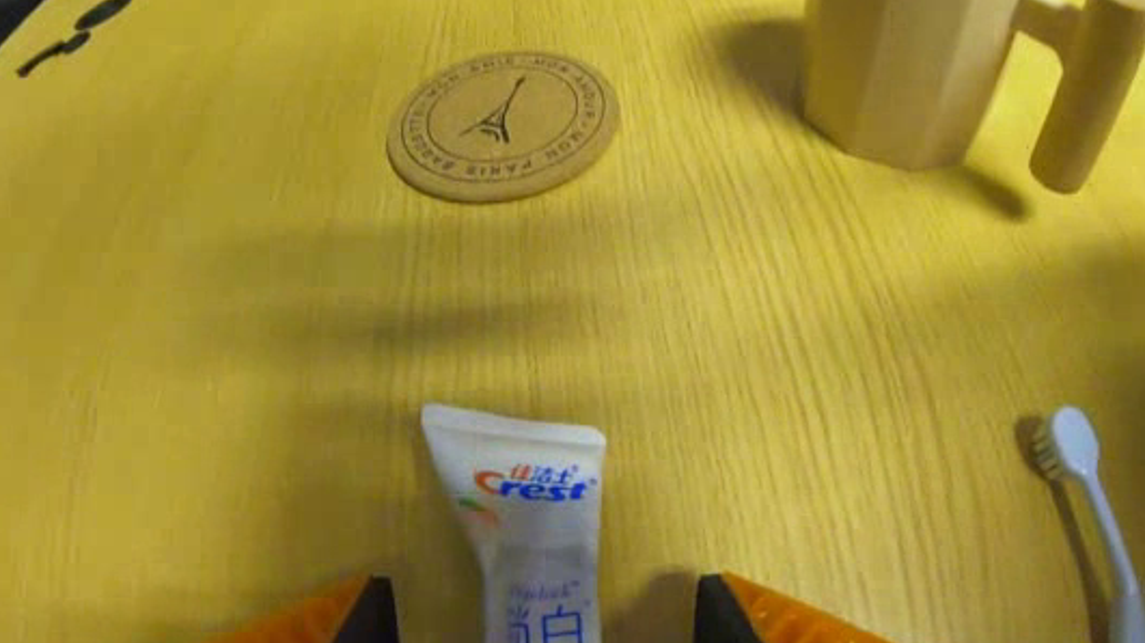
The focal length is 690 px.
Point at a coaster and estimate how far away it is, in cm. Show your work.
Location: (503, 126)
Edges: (393, 127), (613, 127)
Span in the image = 613 - 393 = 220 px
True span ~ 8.7 cm
Distance = focal length * true span / span in the image = 690 * 8.7 / 220 = 27.3 cm
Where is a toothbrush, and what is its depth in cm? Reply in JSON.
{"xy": [1068, 449], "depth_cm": 14.4}
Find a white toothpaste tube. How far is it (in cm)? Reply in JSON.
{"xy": [520, 467], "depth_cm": 16.1}
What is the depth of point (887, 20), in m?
0.172
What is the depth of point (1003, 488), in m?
0.150
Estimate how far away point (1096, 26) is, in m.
0.129
